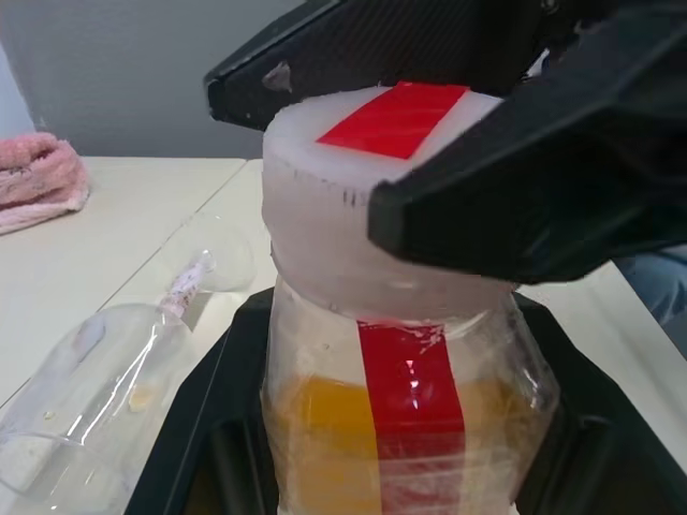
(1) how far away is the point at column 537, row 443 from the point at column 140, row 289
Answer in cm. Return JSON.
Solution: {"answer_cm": 33.2}
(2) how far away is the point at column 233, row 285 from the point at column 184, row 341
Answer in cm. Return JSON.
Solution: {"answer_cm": 10.7}
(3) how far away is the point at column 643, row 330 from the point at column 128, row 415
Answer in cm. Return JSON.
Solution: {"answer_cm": 31.7}
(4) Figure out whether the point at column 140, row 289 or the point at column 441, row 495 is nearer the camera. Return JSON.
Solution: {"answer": "point at column 441, row 495"}
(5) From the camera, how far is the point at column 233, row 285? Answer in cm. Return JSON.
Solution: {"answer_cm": 32.7}
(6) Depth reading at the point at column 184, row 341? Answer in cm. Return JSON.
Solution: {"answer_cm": 22.3}
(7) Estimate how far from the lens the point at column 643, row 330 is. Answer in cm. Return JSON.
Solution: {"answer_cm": 28.9}
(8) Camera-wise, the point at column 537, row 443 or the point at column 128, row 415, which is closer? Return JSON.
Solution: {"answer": "point at column 537, row 443"}
